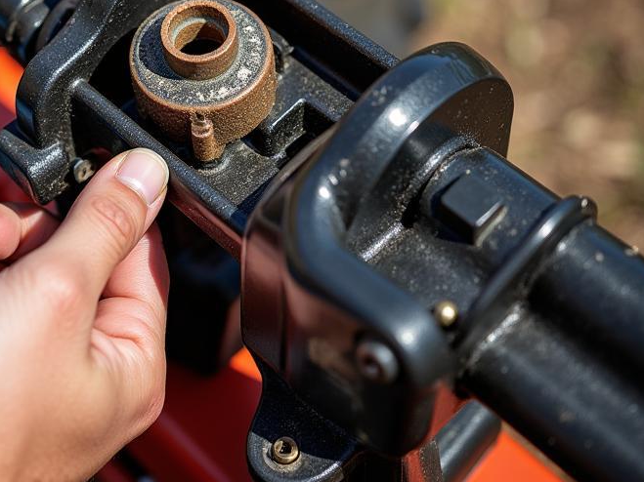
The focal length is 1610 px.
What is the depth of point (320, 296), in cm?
34.6
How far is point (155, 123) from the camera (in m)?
0.398
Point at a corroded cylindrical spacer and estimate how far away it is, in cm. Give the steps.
Location: (204, 71)
Edge pixels: (186, 0), (220, 155)
Size in the image = sqrt((220 - 186)**2 + (155 - 0)**2) = 159 px
Physical size ~ 3.9 cm
Distance = focal length * physical size / size in the image = 1610 * 3.9 / 159 = 39.5 cm
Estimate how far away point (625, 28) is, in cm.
75.2
